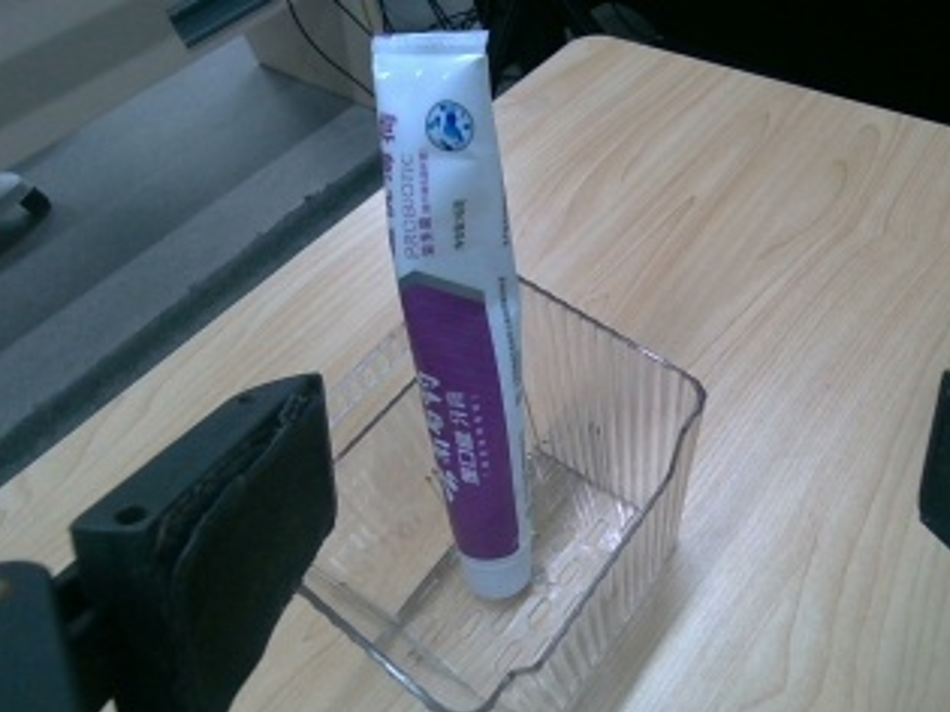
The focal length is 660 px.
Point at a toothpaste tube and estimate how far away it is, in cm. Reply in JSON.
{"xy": [441, 161], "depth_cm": 16.0}
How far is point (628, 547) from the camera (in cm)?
18.7
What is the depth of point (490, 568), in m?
0.239
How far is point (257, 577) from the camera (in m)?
0.071
